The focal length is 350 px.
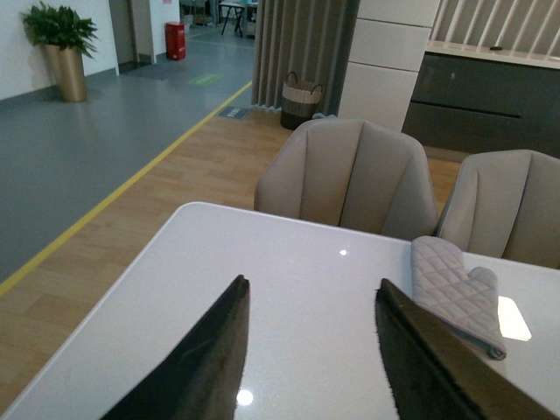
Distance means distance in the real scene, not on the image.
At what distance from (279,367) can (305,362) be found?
0.039m

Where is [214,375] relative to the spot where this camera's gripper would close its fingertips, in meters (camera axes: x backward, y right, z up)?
(0.036, -0.021, -0.009)

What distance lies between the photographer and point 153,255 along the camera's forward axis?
66.9 cm

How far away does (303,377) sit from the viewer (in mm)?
480

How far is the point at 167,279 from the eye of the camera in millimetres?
618

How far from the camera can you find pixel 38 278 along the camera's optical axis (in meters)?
1.526

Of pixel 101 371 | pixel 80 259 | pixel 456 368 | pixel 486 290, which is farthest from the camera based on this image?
pixel 80 259

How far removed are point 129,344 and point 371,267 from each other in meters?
0.452

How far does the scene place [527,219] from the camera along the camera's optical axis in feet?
2.886

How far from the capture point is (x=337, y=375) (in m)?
0.487

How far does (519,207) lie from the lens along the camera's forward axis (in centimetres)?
87.9

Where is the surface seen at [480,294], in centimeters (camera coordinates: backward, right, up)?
(-61.5, 35.8, -14.2)

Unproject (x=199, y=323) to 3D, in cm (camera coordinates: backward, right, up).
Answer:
(-7.8, -1.8, -2.4)

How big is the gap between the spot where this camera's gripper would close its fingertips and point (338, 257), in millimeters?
626

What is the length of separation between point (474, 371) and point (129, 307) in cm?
57.8

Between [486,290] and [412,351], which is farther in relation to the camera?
[486,290]

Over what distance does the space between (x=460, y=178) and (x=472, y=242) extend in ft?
0.550

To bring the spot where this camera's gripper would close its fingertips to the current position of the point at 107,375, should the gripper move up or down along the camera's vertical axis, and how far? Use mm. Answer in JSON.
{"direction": "down", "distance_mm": 192}

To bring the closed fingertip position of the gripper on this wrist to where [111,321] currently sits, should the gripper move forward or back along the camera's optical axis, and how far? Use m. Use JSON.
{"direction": "forward", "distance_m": 0.430}

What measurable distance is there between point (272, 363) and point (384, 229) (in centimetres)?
55.6

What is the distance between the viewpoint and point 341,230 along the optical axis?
800mm

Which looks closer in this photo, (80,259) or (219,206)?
(219,206)

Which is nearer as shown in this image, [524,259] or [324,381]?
[324,381]

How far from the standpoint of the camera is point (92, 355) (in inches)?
18.90

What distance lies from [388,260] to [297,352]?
0.305 m

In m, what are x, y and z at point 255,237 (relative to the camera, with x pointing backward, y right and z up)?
(-0.749, -0.050, -0.049)

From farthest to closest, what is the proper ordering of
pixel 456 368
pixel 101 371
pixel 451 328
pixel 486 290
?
1. pixel 486 290
2. pixel 451 328
3. pixel 101 371
4. pixel 456 368
